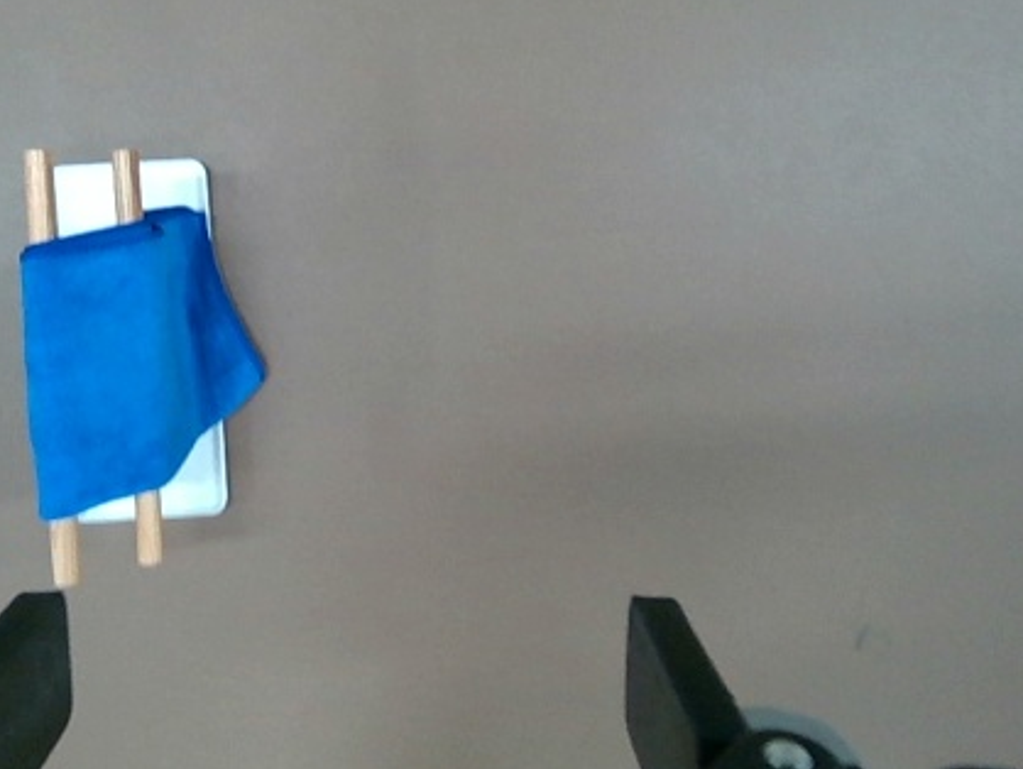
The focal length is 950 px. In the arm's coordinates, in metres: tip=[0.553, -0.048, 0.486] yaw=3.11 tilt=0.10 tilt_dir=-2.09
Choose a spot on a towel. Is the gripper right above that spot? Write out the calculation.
Towel: at (121, 371)
Spot straight below the gripper: (364, 383)
Offset right in the image ~ -0.135 m
Offset up in the image ~ 0.021 m
Image right, in the arm's axes = (cos(yaw), sin(yaw)) = (cos(3.11), sin(3.11)) = (-1.000, 0.032)
Image up, in the arm's axes = (-sin(yaw), cos(yaw)) = (-0.032, -1.000)
Move = offset right * image right + offset up * image up = -0.135 * (-1.000, 0.032) + 0.021 * (-0.032, -1.000) = (0.134, -0.025) m
Target = tip + move = (0.553, -0.048) + (0.134, -0.025) = (0.687, -0.073) m
Length of the move = sqrt(0.134**2 + (-0.025)**2) = 0.136 m
Lined up (within 0.02 m)? 0.136 >= 0.02, so no
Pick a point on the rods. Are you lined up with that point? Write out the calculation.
Rods: at (64, 549)
Spot straight below the gripper: (364, 383)
Offset right in the image ~ -0.166 m
Offset up in the image ~ -0.077 m
Image right, in the arm's axes = (cos(yaw), sin(yaw)) = (cos(3.11), sin(3.11)) = (-1.000, 0.032)
Image up, in the arm's axes = (-sin(yaw), cos(yaw)) = (-0.032, -1.000)
Move = offset right * image right + offset up * image up = -0.166 * (-1.000, 0.032) + (-0.077) * (-0.032, -1.000) = (0.168, 0.072) m
Target = tip + move = (0.553, -0.048) + (0.168, 0.072) = (0.721, 0.024) m
Length of the move = sqrt(0.168**2 + 0.072**2) = 0.183 m
Lined up (within 0.02 m)? 0.183 >= 0.02, so no
